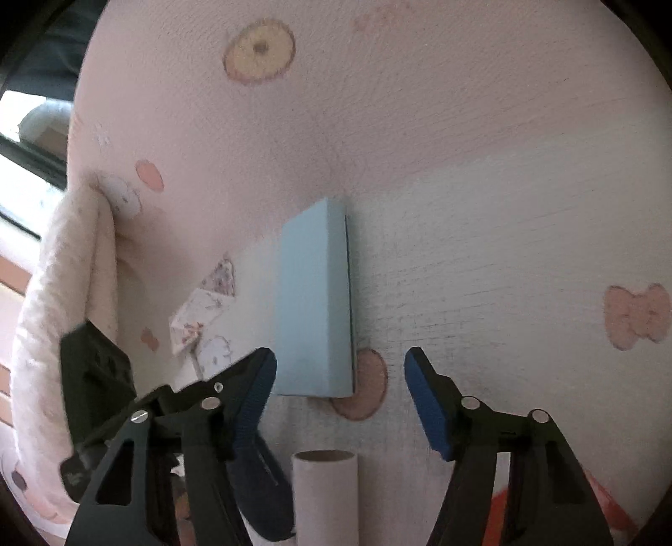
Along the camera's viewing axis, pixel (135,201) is 0.340 meters out.
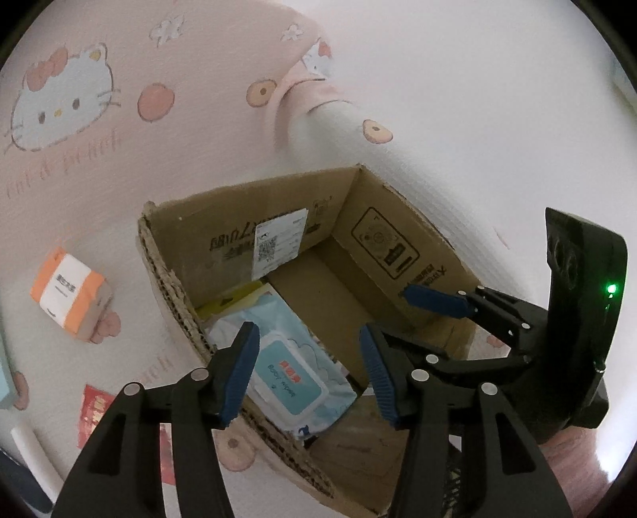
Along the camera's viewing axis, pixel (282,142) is 0.417 meters out.
